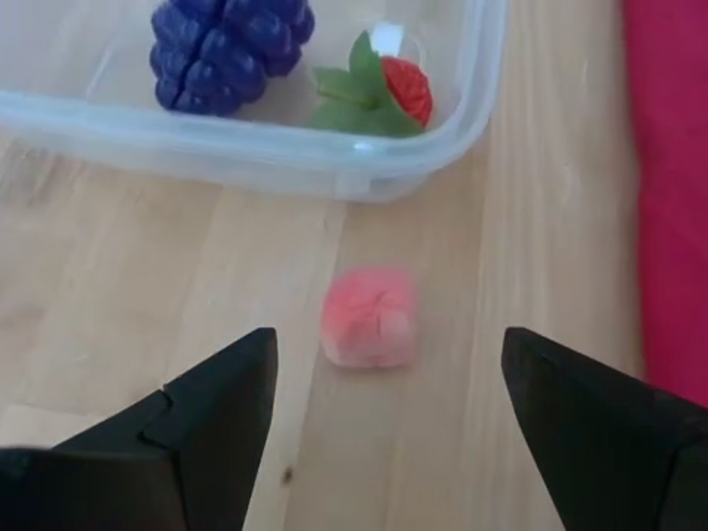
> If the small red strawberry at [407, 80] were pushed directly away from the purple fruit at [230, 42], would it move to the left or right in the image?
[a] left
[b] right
[b] right
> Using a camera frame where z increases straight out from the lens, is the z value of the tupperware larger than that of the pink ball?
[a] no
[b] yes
[b] yes
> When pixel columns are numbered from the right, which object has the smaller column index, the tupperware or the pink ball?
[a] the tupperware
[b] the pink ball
[b] the pink ball
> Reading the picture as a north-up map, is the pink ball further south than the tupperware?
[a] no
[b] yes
[b] yes
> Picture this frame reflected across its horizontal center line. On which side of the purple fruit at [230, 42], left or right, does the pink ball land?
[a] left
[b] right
[b] right
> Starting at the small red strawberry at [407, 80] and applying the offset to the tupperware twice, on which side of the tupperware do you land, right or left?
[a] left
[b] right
[a] left
